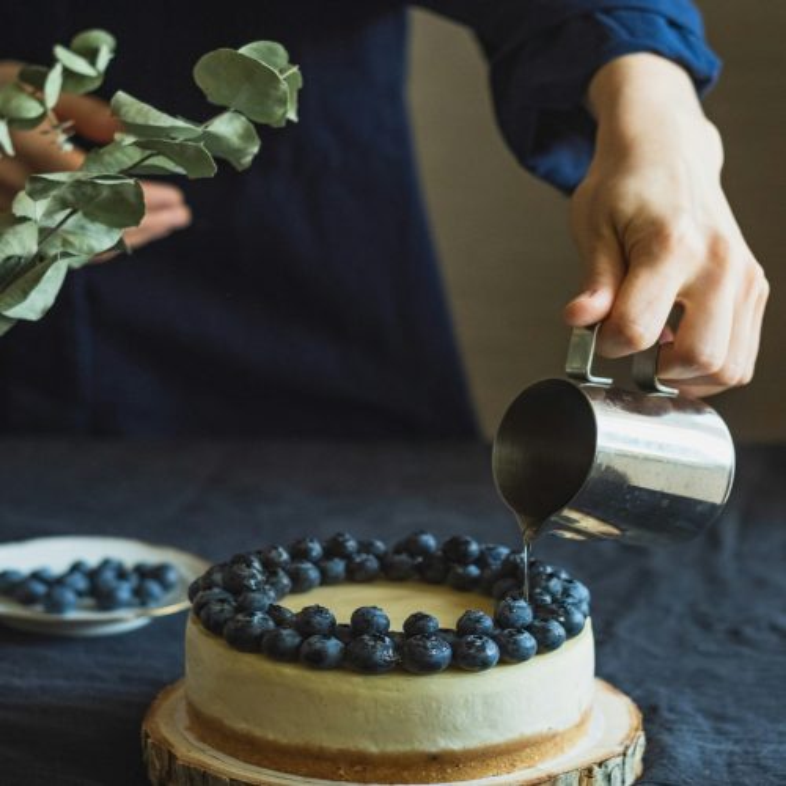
(1) In the real world, how long is the graham cracker crust @ (385,763)? Tell me briefly.
Solution: Looks like 0.138 m.
(2) real length of the white cheesecake top @ (393,692)? Tell me briefly.
Solution: Maybe 0.148 m.
(3) I'm wondering whether the silver milk pitcher @ (612,455) is less wide than 0.034 m. True or false?
Solution: false
(4) What width must the gripper clear to close on the blueberry @ (371,654)? Tell me briefly.
Solution: About 0.019 m across.
(5) Can you estimate how long the ring of blueberry @ (368,629) is? Tell me briefly.
Solution: Approximately 0.150 m.
(6) distance from camera to the graham cracker crust @ (385,763)? Tell me briefly.
Solution: Roughly 0.741 m.
